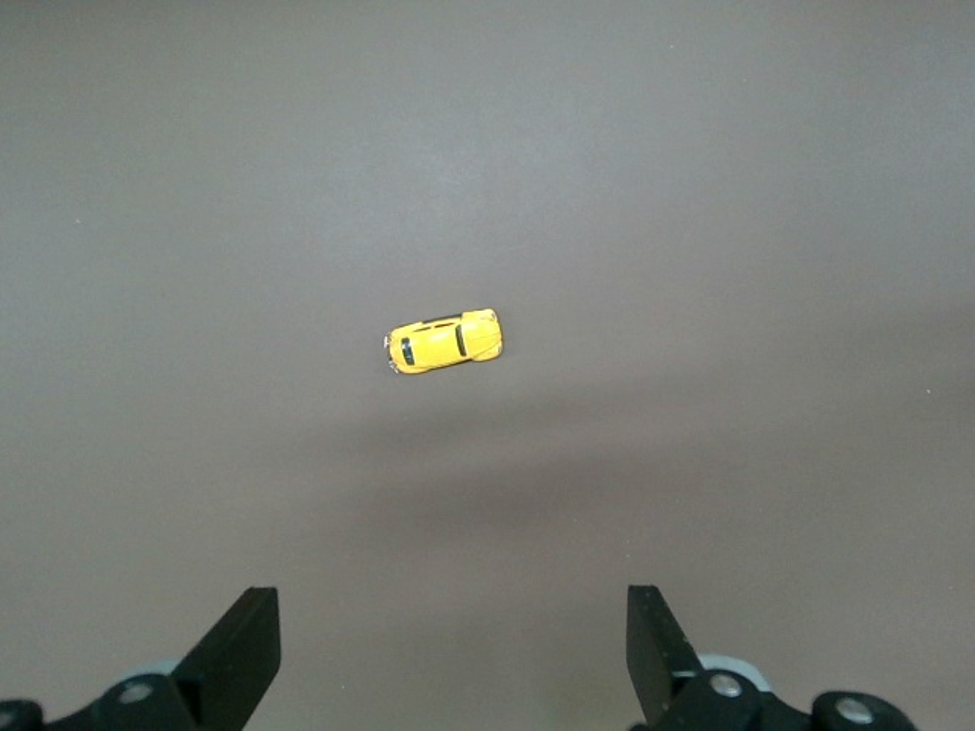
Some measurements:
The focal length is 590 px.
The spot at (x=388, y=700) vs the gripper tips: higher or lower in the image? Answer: Lower
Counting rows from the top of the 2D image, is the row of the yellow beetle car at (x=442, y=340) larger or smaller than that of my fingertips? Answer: Smaller
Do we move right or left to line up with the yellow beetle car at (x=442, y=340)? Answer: Left
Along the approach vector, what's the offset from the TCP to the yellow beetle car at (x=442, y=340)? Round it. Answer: Roughly 0.39 m
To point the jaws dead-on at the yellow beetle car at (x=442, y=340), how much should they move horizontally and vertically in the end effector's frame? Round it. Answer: 0.04 m left, then 0.06 m up
